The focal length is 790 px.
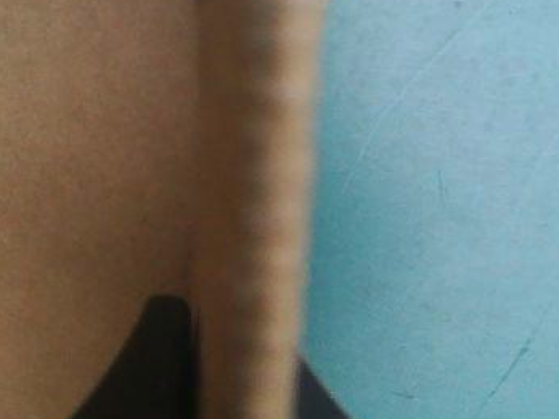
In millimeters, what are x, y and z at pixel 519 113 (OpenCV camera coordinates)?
(73, -30, 250)

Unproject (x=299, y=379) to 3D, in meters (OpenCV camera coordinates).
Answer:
(0.002, 0.020, 0.099)

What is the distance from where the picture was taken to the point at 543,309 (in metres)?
0.255

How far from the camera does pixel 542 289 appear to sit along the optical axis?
0.834ft

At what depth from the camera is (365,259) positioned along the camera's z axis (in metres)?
0.255

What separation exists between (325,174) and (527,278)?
2.68 inches

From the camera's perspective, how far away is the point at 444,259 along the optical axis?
0.254 m

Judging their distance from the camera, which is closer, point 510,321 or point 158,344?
point 158,344

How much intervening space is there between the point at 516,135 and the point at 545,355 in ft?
0.220

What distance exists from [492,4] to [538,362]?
4.33 inches

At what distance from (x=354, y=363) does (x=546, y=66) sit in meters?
0.109

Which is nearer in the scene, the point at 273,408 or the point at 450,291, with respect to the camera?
the point at 273,408

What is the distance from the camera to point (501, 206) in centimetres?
25.2

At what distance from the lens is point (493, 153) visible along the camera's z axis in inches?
9.90

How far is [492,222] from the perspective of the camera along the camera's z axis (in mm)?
253

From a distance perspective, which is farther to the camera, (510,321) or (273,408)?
(510,321)

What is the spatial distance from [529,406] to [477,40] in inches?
4.43

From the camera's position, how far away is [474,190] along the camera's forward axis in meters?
0.252

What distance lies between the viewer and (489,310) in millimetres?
255

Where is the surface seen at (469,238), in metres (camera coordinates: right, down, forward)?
(0.058, 0.008, 0.253)
